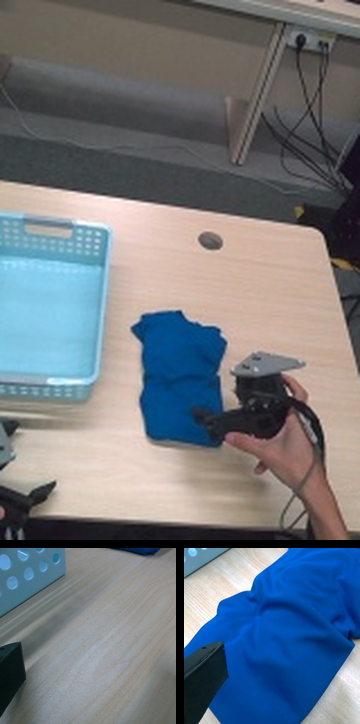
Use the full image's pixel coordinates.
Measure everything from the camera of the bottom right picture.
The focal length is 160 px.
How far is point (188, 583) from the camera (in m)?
0.186
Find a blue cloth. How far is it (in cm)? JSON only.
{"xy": [296, 636], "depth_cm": 12.0}
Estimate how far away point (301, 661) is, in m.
0.117
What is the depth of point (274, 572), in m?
0.161
